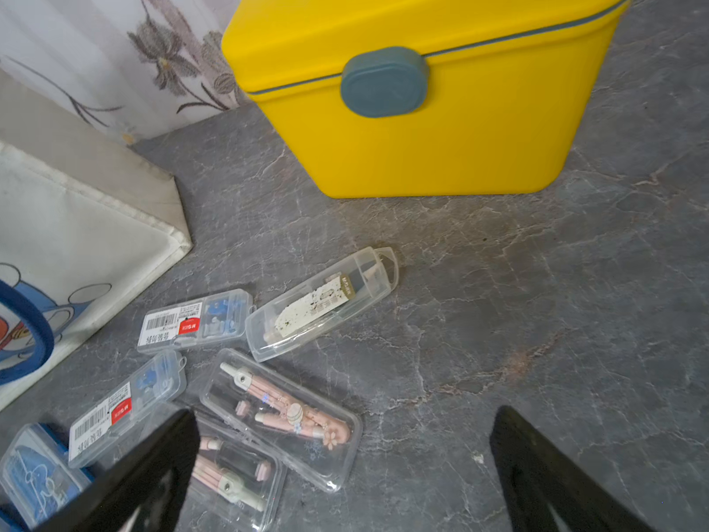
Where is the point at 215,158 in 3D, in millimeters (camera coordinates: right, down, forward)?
(-197, -141, 408)

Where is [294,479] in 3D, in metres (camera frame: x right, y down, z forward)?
(-0.043, 0.141, 0.213)

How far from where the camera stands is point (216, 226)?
35.0 centimetres

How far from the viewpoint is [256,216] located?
333mm

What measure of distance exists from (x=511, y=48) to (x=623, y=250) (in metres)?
0.144

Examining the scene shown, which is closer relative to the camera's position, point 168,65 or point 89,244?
point 89,244

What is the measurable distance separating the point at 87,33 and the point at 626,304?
2.117 feet

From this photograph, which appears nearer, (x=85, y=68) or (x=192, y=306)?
(x=192, y=306)

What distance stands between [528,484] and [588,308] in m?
0.154

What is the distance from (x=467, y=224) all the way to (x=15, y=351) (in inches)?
17.02

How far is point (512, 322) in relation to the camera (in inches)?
8.14

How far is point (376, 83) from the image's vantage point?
0.509 feet

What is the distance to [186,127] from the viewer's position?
47.3 centimetres

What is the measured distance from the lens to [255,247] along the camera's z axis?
1.035 feet

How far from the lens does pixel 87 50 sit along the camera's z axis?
1.311ft

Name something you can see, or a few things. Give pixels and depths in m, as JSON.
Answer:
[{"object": "pink compass", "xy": [282, 417], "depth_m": 0.226}, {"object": "yellow lidded box", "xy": [413, 129], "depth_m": 0.192}]

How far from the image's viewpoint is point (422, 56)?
149mm
